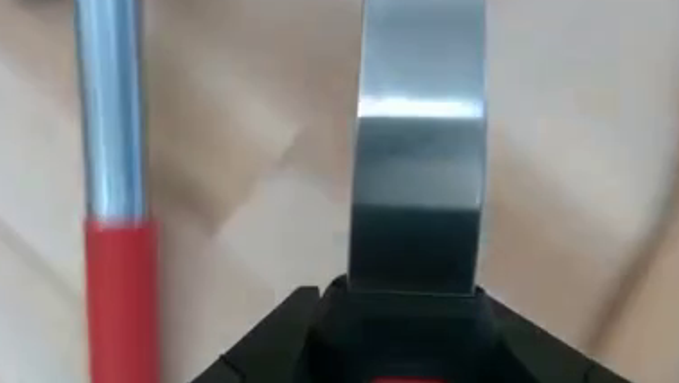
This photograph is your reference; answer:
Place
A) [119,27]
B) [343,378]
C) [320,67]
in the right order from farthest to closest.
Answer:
1. [320,67]
2. [119,27]
3. [343,378]

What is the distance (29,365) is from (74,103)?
0.089 meters

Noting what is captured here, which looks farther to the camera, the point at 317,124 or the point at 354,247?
the point at 317,124

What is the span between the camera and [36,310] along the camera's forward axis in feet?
0.630

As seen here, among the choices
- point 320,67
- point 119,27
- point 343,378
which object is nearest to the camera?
point 343,378

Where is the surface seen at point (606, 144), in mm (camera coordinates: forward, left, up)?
(175, -79, 14)

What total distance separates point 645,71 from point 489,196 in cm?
5.8

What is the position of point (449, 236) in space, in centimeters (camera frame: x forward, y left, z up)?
(8.1, -1.5, -0.6)

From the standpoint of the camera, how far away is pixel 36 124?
0.188m

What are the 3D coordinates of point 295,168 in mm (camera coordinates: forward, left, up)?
(183, 14, 7)

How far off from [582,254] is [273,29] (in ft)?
0.381

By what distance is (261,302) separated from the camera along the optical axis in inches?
7.34

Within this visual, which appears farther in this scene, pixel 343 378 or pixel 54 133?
pixel 54 133

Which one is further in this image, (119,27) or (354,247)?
(119,27)

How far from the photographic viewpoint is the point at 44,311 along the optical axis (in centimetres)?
19.2

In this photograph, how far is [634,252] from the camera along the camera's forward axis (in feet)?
0.580

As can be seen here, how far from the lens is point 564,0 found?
0.569 feet

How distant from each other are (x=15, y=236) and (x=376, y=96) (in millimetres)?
158

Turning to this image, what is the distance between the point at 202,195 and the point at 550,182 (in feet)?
0.352

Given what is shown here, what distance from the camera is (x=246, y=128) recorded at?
0.600ft

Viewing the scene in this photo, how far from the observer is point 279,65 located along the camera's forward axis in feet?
0.593

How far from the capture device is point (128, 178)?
0.536 ft

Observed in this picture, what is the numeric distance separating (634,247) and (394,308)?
12.8 centimetres
